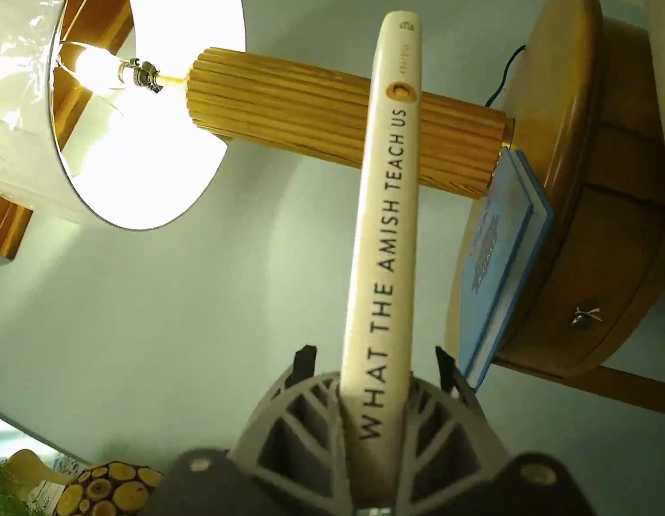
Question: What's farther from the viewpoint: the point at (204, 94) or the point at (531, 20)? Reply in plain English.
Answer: The point at (531, 20), by depth.

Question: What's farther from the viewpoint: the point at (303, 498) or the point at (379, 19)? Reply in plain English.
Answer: The point at (379, 19), by depth.

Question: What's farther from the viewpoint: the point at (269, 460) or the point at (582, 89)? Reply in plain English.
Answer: The point at (582, 89), by depth.

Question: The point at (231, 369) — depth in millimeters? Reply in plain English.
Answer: 858 millimetres, roughly.

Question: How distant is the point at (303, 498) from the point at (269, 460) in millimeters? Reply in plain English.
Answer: Around 16 millimetres.

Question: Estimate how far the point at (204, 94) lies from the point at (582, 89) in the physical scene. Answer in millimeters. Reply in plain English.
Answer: I get 456 millimetres.

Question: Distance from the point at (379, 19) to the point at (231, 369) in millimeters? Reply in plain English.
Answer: They're about 914 millimetres apart.

